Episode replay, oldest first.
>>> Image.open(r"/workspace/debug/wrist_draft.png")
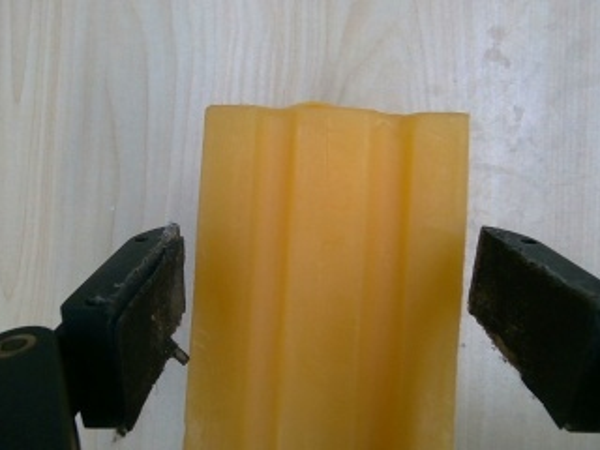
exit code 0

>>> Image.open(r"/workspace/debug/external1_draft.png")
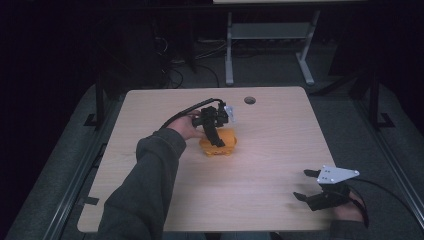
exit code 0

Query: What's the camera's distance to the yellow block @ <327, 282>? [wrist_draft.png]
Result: 10.6 cm.
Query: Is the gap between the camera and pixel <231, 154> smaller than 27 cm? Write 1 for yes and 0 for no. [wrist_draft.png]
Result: 1
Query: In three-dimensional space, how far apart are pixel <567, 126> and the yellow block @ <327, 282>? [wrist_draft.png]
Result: 15.3 cm.
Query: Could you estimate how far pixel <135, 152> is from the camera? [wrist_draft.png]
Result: 19.9 cm.
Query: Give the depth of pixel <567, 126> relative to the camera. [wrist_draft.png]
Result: 18.7 cm.
